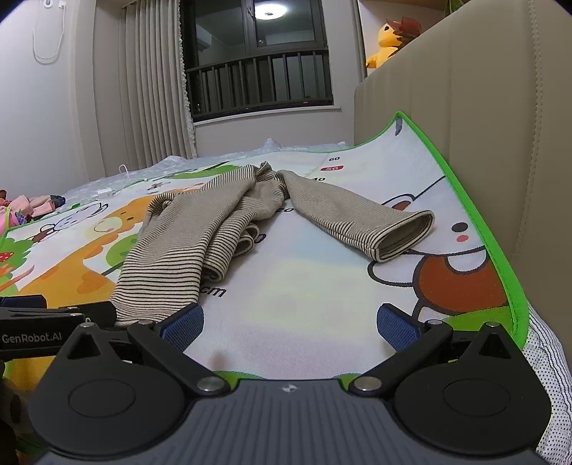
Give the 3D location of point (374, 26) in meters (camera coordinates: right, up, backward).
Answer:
(0.447, 1.144, -1.012)

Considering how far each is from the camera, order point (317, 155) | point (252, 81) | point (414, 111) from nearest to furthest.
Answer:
point (414, 111) → point (317, 155) → point (252, 81)

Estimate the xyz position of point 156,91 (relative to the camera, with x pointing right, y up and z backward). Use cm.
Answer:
(-120.1, 136.4, -190.3)

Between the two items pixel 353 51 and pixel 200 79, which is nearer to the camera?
pixel 353 51

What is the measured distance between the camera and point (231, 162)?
35.92 inches

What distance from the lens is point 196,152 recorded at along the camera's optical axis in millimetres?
2214

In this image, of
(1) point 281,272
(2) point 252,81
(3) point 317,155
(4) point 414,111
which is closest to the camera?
(1) point 281,272

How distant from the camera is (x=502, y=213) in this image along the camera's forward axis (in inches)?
8.09

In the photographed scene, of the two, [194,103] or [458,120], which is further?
[194,103]

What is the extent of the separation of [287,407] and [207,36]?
2.778 meters

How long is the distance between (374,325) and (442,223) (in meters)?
0.154

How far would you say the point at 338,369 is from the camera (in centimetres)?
13.9

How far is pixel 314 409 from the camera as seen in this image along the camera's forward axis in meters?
0.047

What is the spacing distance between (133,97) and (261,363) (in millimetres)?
2709

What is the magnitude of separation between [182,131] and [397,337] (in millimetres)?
2419

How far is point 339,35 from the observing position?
5.449 ft

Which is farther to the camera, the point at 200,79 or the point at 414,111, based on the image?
the point at 200,79

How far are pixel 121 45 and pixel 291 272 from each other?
113.27 inches

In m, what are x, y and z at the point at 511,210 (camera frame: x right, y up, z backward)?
(0.215, 0.031, -0.191)

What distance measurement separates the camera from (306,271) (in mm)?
239

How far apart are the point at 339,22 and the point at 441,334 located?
2.412 m

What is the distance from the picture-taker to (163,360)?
6.0 centimetres

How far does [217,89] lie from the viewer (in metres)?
2.094
